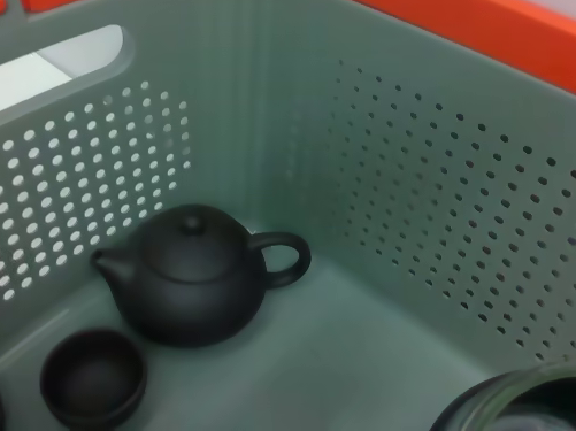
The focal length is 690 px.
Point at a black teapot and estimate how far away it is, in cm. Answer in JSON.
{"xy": [189, 278], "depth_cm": 33.3}
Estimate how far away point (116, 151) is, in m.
0.346
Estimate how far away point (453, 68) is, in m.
0.283
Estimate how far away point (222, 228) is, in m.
0.352
